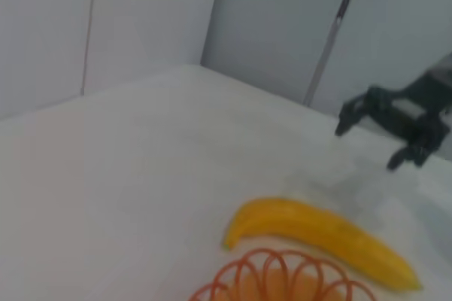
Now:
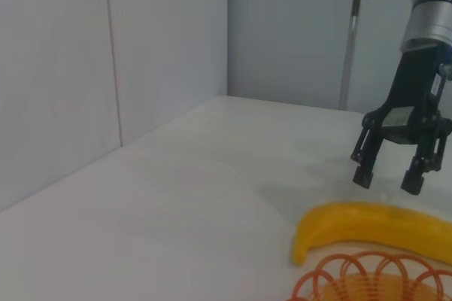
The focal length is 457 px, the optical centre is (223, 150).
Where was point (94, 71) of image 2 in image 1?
[69, 14]
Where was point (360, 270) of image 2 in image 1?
[282, 267]
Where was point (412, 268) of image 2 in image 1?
[330, 273]
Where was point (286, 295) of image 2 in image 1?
[209, 277]
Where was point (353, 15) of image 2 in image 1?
[338, 16]
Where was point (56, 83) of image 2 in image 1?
[27, 19]
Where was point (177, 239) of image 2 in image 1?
[118, 202]
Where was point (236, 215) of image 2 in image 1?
[181, 190]
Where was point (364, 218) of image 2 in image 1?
[298, 218]
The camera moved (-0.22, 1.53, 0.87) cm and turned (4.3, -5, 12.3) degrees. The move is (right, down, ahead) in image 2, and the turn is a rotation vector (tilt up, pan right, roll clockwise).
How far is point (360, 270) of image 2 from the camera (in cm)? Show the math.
Same point in image 1: (282, 267)
Lens distortion: small
With the camera's turn undone = (282, 267) rotated by (-4.3, 5, -12.3) degrees = (353, 286)
Shift in y = 286 − 270 = 16 px
Pixels from centre = 286 − 150 = 136 px
Depth = (focal length × move down − pixels from centre × move ahead) ÷ shift = (457 × 1.53 − 136 × 0.87) ÷ 16 = (699.21 − 118.32) ÷ 16 = 580.89 ÷ 16 = 36.3 cm
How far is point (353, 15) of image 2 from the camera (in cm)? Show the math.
Same point in image 1: (338, 16)
Lens distortion: small
With the camera's turn undone = (338, 16) rotated by (-4.3, 5, -12.3) degrees = (350, 24)
Shift in y = 24 − 15 = 9 px, too small to triangulate
Depth by eye ≈ 85.5 cm
